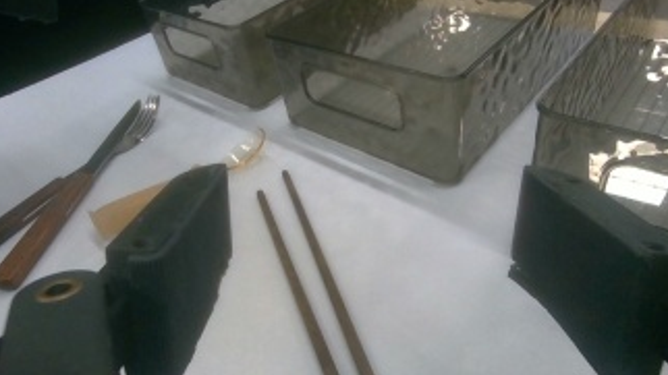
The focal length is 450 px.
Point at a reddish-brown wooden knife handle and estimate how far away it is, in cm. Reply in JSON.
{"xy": [13, 270], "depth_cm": 26.8}
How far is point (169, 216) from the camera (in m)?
0.08
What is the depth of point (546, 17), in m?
0.30
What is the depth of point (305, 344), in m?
0.21
